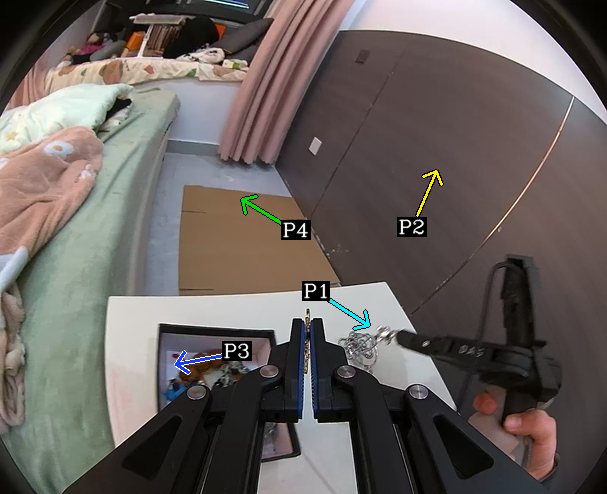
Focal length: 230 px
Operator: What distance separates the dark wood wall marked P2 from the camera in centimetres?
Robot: 64.3
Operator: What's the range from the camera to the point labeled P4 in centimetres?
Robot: 121.7
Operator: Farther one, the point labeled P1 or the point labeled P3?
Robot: point labeled P1
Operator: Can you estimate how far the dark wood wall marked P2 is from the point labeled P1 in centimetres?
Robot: 60.9
